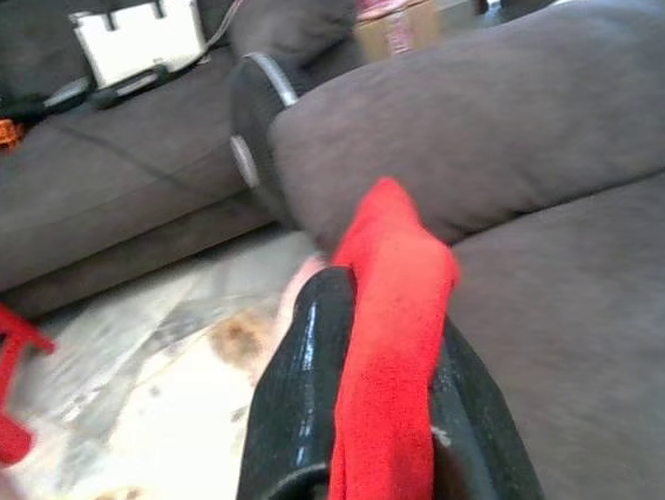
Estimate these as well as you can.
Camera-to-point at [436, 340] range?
6.4 cm
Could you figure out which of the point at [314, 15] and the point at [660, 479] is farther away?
the point at [314, 15]
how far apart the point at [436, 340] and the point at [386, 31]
126.5 cm
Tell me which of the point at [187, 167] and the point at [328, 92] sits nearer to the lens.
the point at [328, 92]
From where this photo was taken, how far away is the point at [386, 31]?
118.8 cm
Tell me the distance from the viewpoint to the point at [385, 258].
7.1 cm
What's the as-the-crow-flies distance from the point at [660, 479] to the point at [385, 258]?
32.8 cm
